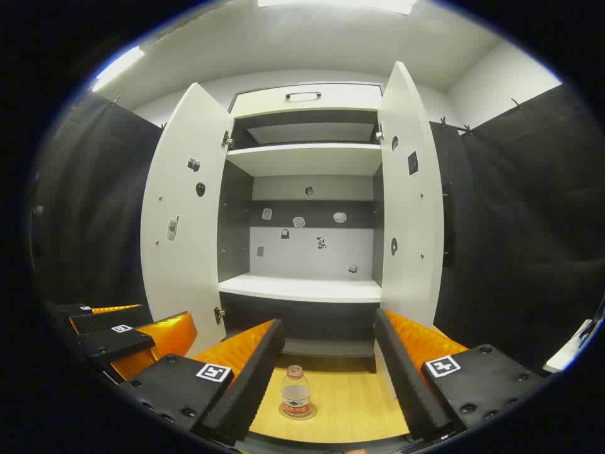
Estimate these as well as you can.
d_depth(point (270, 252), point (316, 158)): 200 millimeters.
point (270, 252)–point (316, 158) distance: 461 millimeters.
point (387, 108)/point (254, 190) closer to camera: Point (387, 108).
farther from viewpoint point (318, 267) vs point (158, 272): Point (318, 267).
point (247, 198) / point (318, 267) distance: 428 millimeters.
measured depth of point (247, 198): 789 millimeters.
